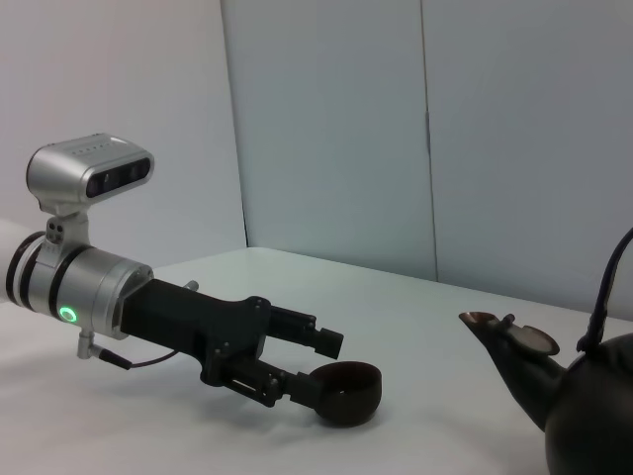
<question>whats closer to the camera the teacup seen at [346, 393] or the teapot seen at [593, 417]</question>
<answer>The teapot.</answer>
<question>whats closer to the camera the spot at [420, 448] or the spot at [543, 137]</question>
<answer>The spot at [420, 448].</answer>
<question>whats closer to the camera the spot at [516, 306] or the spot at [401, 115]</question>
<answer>The spot at [516, 306].</answer>
